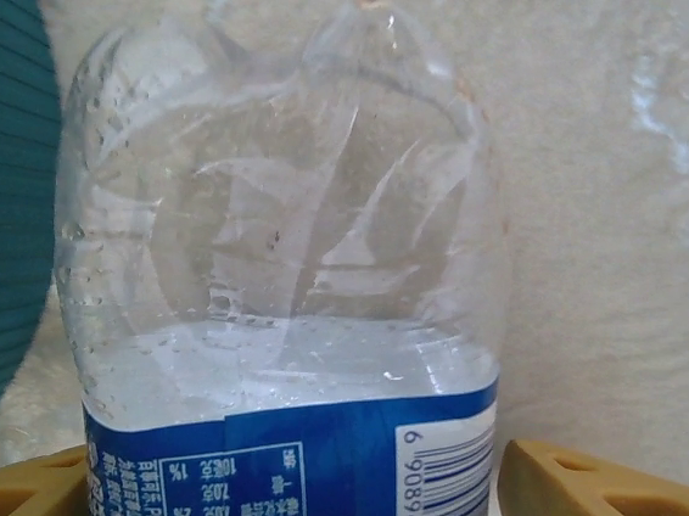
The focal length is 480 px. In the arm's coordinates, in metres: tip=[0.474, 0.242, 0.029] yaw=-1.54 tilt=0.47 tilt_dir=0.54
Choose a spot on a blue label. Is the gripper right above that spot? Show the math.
Blue label: at (342, 469)
Where the gripper would land: (318, 462)
Gap right in the image ≈ 0.010 m
Gap up in the image ≈ 0.012 m
Image right, in the arm's axes = (cos(yaw), sin(yaw)) = (cos(-1.54), sin(-1.54)) = (0.031, -1.000)
Image up, in the arm's axes = (-sin(yaw), cos(yaw)) = (1.000, 0.031)
Move = gap right × image right + gap up × image up = 0.010 × (0.031, -1.000) + 0.012 × (1.000, 0.031) = (0.012, -0.010) m
Target = tip + move = (0.474, 0.242) + (0.012, -0.010) = (0.486, 0.232) m
Length of the move = √(0.012² + (-0.010)²) = 0.016 m
Lined up (within 0.02 m)? 0.016 < 0.02, so yes
